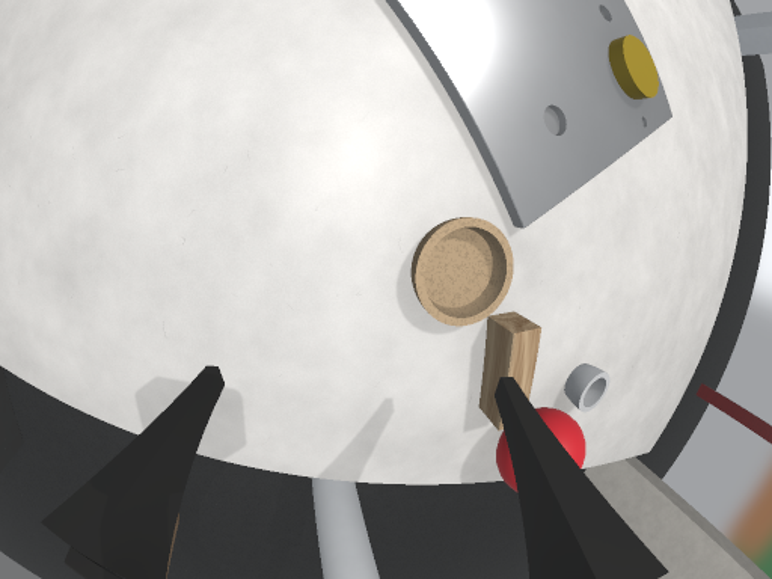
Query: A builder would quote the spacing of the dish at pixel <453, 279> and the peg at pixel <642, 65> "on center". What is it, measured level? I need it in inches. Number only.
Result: 8.2
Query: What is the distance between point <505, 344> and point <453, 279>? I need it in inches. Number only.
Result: 1.8
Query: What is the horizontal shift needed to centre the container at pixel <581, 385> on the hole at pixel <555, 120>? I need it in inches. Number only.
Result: 7.7
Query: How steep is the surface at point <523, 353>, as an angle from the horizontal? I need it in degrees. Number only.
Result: 0
